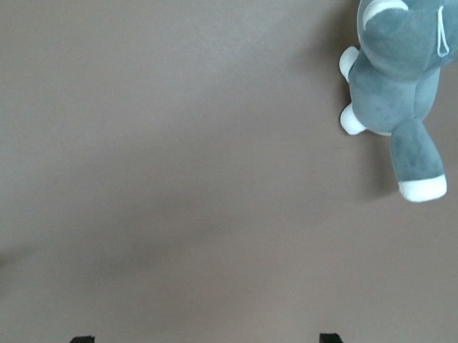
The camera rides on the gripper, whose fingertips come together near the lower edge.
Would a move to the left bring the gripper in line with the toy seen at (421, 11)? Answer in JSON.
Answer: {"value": false}
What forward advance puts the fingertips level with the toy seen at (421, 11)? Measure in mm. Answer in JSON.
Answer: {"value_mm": 208}
